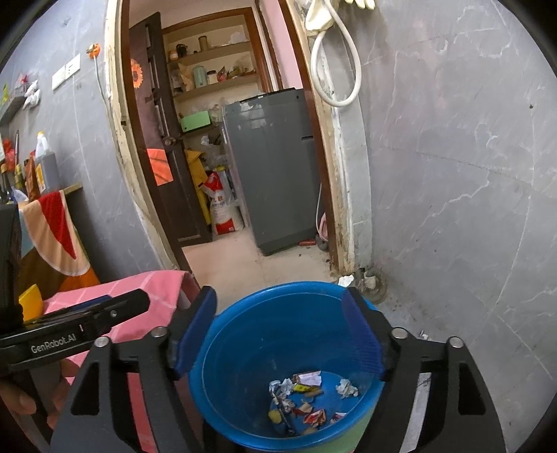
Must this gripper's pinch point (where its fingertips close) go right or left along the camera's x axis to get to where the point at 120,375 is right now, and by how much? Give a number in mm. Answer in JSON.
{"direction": "left", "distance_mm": 67}

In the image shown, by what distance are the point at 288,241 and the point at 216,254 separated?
1.580 feet

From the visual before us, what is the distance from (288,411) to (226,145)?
1.113 meters

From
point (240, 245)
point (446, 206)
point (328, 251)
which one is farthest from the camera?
point (240, 245)

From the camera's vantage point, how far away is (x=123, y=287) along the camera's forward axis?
28.3 cm

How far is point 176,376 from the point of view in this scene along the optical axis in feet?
0.197

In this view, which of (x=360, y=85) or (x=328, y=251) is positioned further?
(x=328, y=251)

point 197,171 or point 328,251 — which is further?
point 197,171

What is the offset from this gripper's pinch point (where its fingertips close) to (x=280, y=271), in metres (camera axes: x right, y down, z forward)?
(0.018, 0.156, 0.900)

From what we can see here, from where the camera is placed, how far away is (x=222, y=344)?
28.9 centimetres

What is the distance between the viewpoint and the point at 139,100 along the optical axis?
102.8 centimetres

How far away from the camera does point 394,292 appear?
709mm

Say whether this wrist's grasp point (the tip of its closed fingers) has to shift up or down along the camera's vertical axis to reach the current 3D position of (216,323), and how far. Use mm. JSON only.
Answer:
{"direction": "down", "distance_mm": 103}

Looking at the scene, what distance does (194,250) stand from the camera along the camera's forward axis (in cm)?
143.3

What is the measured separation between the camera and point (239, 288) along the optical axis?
38.65 inches

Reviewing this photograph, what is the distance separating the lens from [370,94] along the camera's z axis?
50.9 cm

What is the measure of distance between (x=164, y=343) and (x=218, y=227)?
1.519 m

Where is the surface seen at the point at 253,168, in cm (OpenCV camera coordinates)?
(-10.5, -29.9, 96.5)

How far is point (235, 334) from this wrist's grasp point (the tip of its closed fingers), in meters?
0.235

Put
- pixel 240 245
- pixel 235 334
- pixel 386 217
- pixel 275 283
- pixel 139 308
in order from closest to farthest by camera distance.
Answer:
pixel 139 308 → pixel 235 334 → pixel 386 217 → pixel 275 283 → pixel 240 245

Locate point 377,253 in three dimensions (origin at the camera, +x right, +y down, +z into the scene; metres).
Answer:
(0.405, 0.087, 0.789)

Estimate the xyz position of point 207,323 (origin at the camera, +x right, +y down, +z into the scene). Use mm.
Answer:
(-34, 46, 96)

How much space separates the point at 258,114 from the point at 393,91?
62.7 cm

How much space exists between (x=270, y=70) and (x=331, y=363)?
1.889 metres

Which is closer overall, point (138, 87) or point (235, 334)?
point (235, 334)

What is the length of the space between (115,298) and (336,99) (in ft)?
2.402

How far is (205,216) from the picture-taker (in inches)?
59.15
